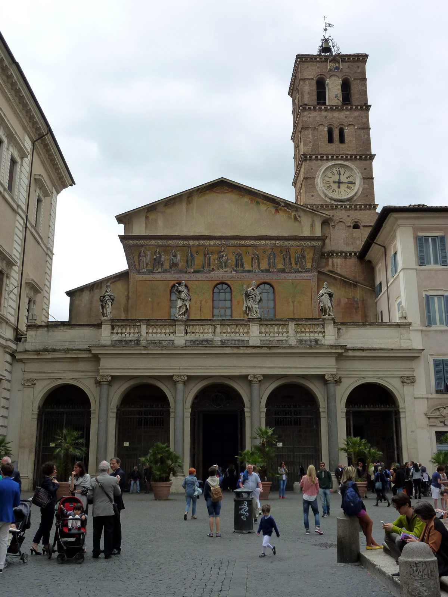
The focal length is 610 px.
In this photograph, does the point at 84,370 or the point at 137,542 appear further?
the point at 84,370

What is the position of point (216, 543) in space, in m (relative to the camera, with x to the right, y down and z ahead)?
(-0.14, 4.67, 11.63)

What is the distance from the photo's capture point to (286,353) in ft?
81.7

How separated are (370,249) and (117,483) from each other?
2372cm

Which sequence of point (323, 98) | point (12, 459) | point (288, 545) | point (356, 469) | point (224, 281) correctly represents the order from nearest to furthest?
point (288, 545), point (356, 469), point (12, 459), point (224, 281), point (323, 98)

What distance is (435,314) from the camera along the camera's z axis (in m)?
26.3

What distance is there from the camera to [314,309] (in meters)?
29.7

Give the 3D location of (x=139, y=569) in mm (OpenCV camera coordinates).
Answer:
(-1247, 4012, 9031)

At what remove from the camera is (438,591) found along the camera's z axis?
6.39 metres

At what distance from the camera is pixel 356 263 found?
35.4 m

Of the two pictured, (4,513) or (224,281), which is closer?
(4,513)

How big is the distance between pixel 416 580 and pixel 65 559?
568cm

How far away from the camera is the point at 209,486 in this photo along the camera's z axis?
41.5 feet

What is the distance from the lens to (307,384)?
25297mm

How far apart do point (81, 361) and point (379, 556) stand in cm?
1872

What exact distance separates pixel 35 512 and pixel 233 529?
7047 millimetres

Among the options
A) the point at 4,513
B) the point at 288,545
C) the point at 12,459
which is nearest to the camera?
the point at 4,513

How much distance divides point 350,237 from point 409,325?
15.7 m

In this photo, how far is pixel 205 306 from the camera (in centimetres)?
2984

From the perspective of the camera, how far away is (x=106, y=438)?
24.3m

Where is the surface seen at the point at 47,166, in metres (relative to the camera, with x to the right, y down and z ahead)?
(-8.43, -6.34, 29.19)

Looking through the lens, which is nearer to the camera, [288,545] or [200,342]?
[288,545]

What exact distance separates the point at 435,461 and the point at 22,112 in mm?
21267
